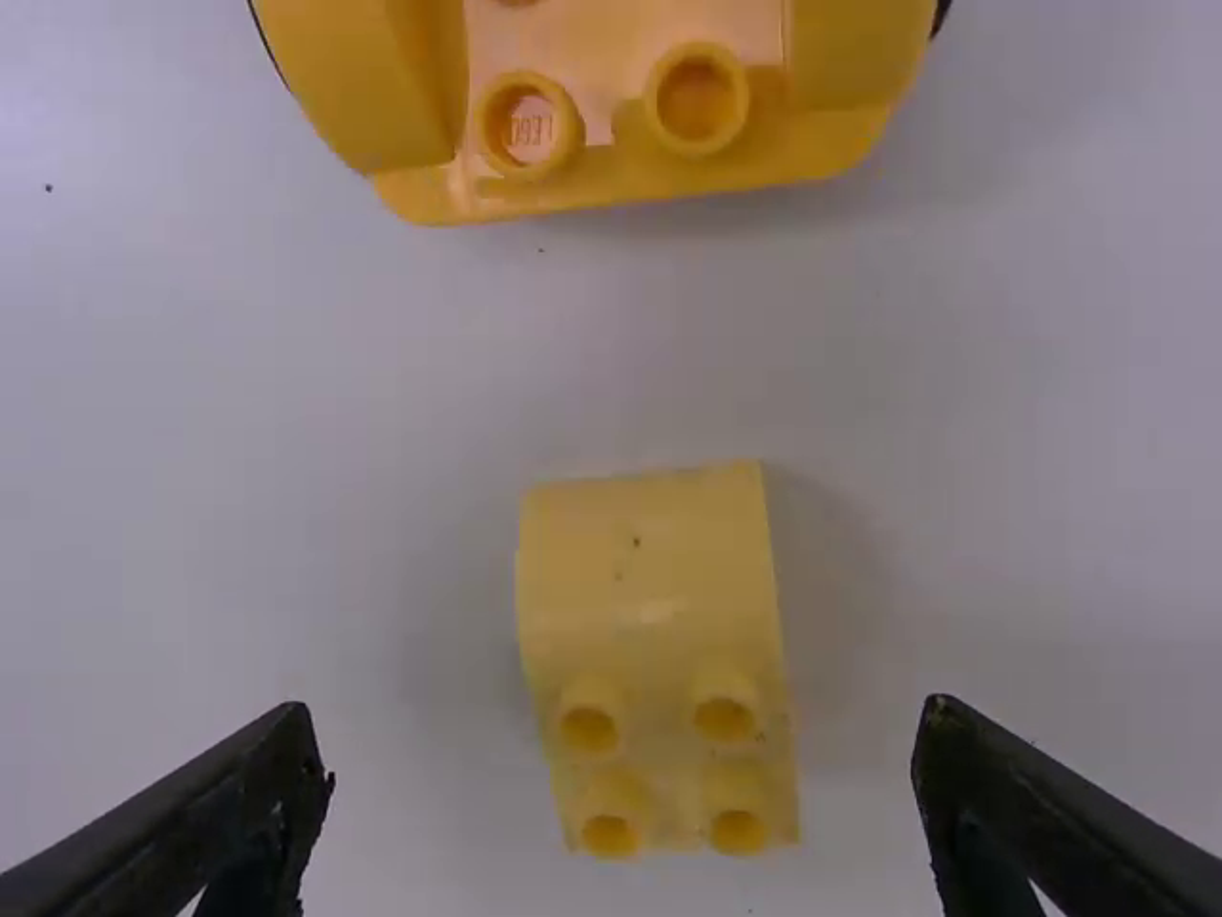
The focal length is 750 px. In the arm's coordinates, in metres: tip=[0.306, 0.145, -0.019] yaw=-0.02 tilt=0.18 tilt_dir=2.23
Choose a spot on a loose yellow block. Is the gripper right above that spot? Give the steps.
Loose yellow block: at (652, 553)
Going straight down, the gripper lands at: (618, 742)
Gap right in the image ≈ 0.003 m
Gap up in the image ≈ 0.028 m
Image right, in the arm's axes = (cos(yaw), sin(yaw)) = (cos(-0.02), sin(-0.02)) = (1.000, -0.020)
Image up, in the arm's axes = (-sin(yaw), cos(yaw)) = (0.020, 1.000)
Move = gap right · image right + gap up · image up = 0.003 · (1.000, -0.020) + 0.028 · (0.020, 1.000) = (0.004, 0.028) m
Goal = tip + move = (0.306, 0.145) + (0.004, 0.028) = (0.310, 0.173) m
Length of the move = √(0.004² + 0.028²) = 0.028 m
Lined up (within 0.02 m)? 0.028 ≥ 0.02, so no
